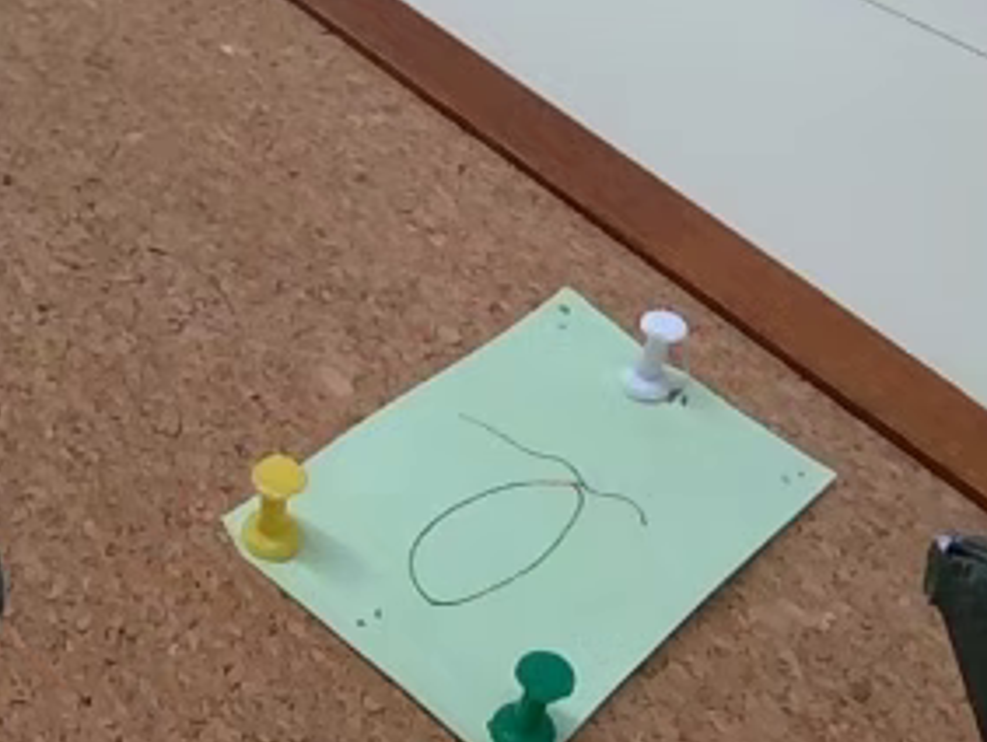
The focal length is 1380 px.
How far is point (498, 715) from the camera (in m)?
0.160
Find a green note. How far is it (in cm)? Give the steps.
Pixel: (530, 530)
Opposite edges: (413, 390), (659, 639)
Size in pixels = √((659 − 413)² + (639 − 390)²) = 350 px
True size ≈ 4.9 cm
Distance = focal length × true size / size in pixels = 1380 × 4.9 / 350 = 19.3 cm
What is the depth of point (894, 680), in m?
0.173
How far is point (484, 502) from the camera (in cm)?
18.2
